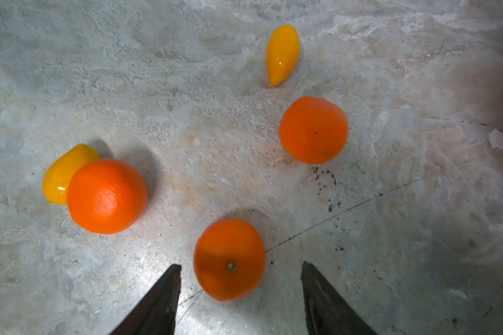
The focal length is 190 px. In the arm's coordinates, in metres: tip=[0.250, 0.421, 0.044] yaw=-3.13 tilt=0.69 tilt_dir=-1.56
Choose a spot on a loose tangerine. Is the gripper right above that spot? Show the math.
Loose tangerine: pixel (230, 260)
Spot straight below the gripper: (238, 270)
Offset right in the image ≈ -0.005 m
Offset up in the image ≈ 0.004 m
Image right, in the arm's axes = (cos(yaw), sin(yaw)) = (cos(-3.13), sin(-3.13)) = (-1.000, -0.012)
Image up, in the arm's axes = (-sin(yaw), cos(yaw)) = (0.012, -1.000)
Move = offset right × image right + offset up × image up = -0.005 × (-1.000, -0.012) + 0.004 × (0.012, -1.000) = (0.005, -0.004) m
Target = tip + move = (0.250, 0.421) + (0.005, -0.004) = (0.255, 0.417) m
Length of the move = √(0.005² + (-0.004)²) = 0.006 m
Lined up (within 0.02 m)? 0.006 < 0.02, so yes
